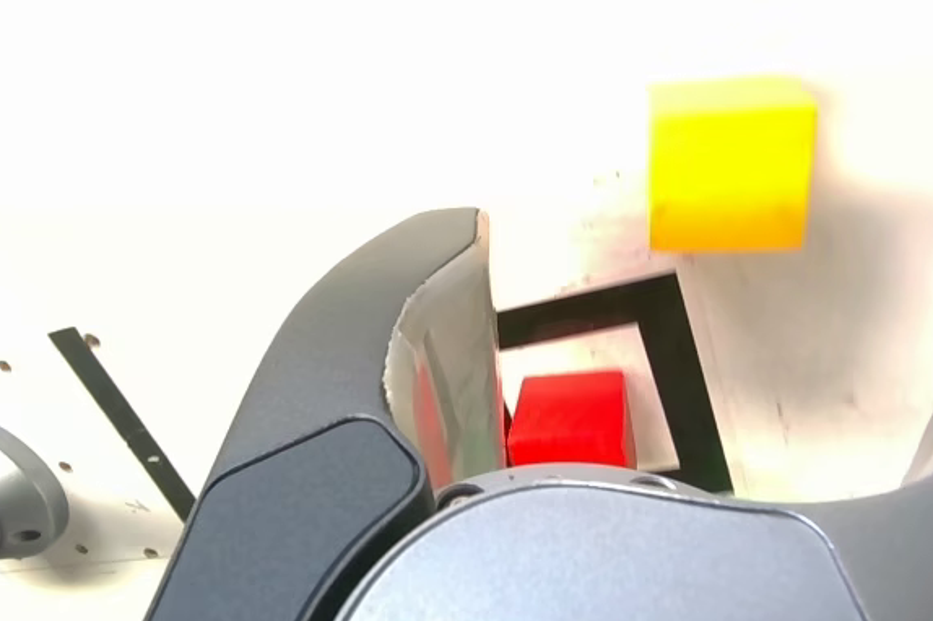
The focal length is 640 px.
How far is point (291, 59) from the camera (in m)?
0.22
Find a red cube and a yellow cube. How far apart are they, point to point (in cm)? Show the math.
Red cube: at (571, 418), depth ≈ 22.6 cm
Yellow cube: at (733, 142), depth ≈ 16.4 cm
Difference in the image plane ≈ 9.2 cm
Depth difference = 22.6 − 16.4 = 6.2 cm
Total distance = √(difference in the image plane² + depth difference²) = √(9.2² + 6.2²) = 11.1 cm
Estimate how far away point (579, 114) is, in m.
0.21
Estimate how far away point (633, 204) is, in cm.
21.7
